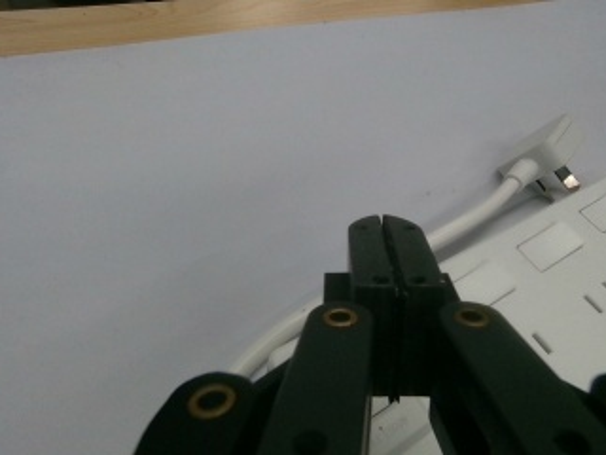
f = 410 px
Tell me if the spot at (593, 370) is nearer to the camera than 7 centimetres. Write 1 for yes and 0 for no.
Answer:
0
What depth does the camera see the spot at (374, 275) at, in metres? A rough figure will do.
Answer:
0.08 metres
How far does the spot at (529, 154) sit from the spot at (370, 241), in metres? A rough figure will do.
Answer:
0.14 metres
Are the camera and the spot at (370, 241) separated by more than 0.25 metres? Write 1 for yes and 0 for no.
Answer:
0
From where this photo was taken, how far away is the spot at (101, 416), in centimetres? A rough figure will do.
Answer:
13 centimetres
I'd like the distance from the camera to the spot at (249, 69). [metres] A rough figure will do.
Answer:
0.26 metres
